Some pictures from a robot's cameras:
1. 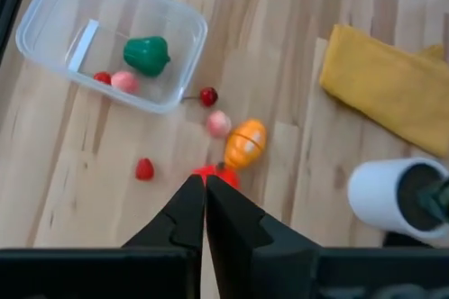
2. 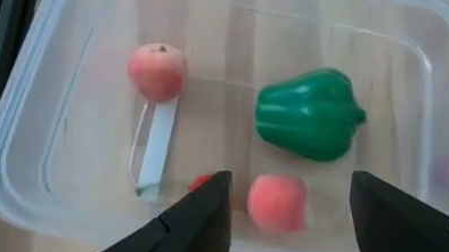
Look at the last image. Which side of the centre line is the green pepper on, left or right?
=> Right.
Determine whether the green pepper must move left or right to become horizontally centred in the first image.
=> Right.
